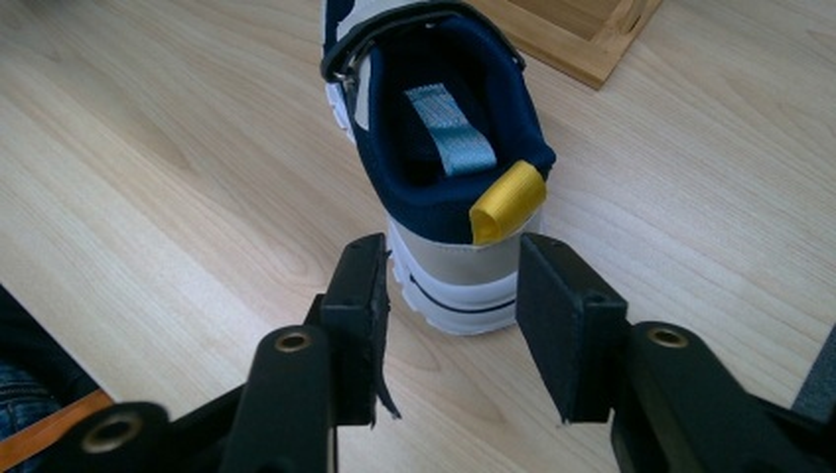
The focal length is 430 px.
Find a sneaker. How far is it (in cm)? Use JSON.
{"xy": [428, 93], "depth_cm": 20.3}
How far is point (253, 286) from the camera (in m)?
0.242
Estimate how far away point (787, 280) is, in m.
0.216
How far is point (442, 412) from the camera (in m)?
0.214
